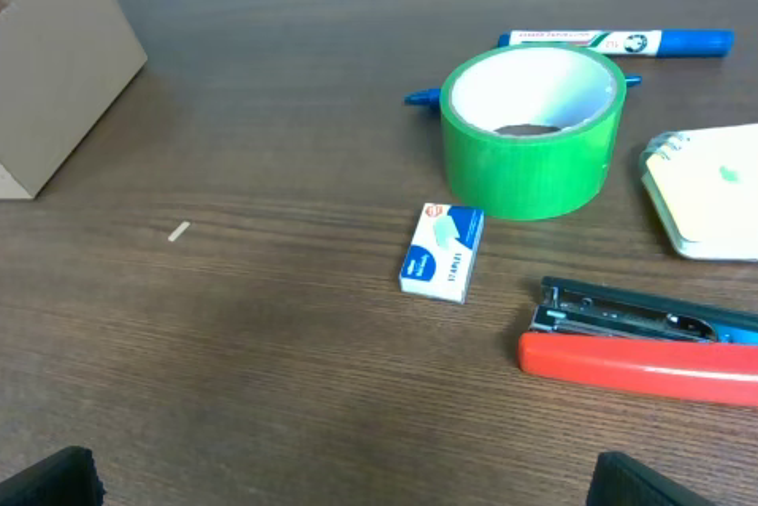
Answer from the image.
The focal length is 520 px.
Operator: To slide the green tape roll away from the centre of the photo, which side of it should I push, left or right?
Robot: Left
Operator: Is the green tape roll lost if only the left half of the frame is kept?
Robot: Yes
